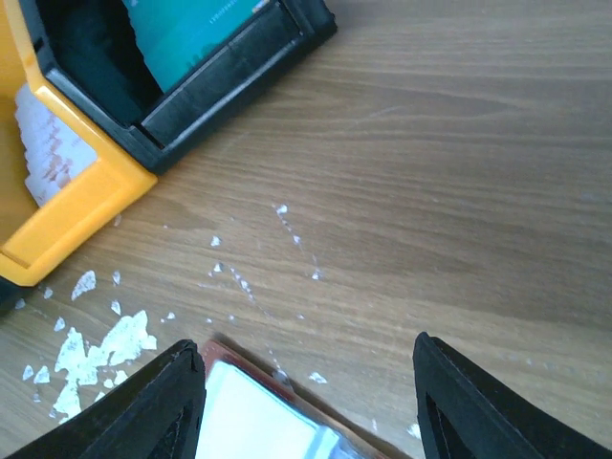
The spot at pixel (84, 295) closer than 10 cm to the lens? No
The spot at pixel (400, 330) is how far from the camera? Approx. 16.6 cm
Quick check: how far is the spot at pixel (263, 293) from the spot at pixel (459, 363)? Approx. 13.2 cm
